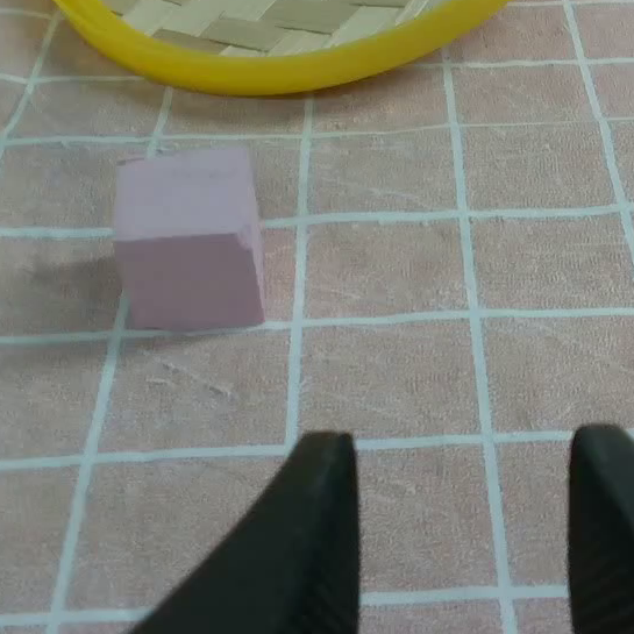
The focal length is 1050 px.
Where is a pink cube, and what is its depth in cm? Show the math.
Location: (189, 239)
Opposite edges: (178, 153), (197, 331)
Apparent size = √((197 − 178)² + (331 − 153)²) = 179 px
True size ≈ 4.8 cm
Depth = focal length × true size ÷ apparent size = 1050 × 4.8 ÷ 179 = 28.2 cm
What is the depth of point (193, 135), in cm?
34.8
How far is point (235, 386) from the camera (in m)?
0.273
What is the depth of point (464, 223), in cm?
31.4
